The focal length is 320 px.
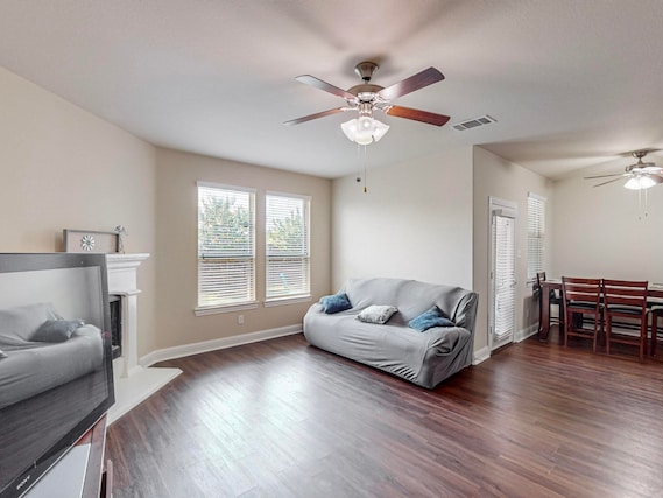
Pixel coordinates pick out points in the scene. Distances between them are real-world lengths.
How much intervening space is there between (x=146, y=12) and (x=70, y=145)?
171 cm

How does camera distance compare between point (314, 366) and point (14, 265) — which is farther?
point (314, 366)

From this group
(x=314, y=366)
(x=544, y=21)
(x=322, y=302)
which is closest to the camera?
(x=544, y=21)

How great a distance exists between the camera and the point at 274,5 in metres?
1.65

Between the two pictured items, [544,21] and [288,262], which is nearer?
[544,21]

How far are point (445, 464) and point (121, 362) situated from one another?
317cm

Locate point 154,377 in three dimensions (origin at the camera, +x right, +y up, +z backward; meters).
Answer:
(-1.88, -1.36, -3.41)

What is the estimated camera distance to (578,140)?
12.2ft

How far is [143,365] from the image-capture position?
3726mm

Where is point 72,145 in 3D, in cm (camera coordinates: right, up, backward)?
(-225, 90, -280)

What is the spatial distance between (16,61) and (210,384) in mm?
3021

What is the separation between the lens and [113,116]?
3047 millimetres

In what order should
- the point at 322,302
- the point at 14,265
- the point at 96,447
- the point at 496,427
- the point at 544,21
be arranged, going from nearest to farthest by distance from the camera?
the point at 14,265, the point at 96,447, the point at 544,21, the point at 496,427, the point at 322,302

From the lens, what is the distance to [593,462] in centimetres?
211

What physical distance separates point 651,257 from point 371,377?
5.04 m

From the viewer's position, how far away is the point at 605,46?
6.40 ft

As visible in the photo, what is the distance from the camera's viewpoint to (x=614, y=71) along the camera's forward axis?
224cm

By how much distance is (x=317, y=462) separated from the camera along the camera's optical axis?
2132 mm

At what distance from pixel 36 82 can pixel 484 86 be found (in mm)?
3402

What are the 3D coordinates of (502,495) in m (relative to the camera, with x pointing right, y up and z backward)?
(0.99, -1.42, -1.84)

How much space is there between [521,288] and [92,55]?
566 centimetres

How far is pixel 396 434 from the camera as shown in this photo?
96.3 inches

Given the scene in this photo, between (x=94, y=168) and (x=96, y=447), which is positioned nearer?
(x=96, y=447)
